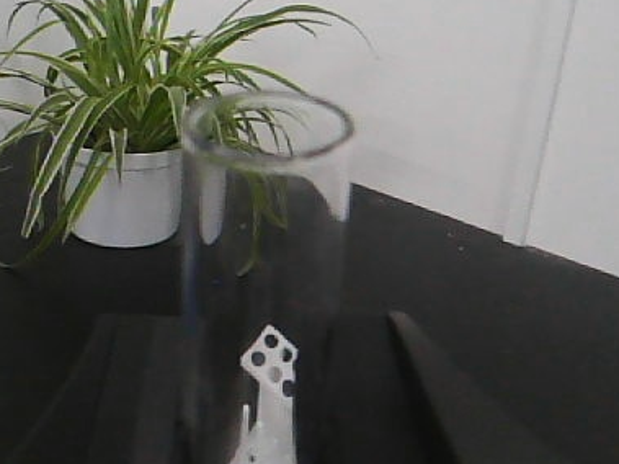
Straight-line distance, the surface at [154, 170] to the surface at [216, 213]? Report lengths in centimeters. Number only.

84.7

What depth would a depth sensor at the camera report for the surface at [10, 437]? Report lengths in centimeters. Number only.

65.1

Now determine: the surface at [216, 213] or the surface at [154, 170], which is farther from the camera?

surface at [154, 170]

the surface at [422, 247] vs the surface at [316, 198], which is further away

surface at [422, 247]

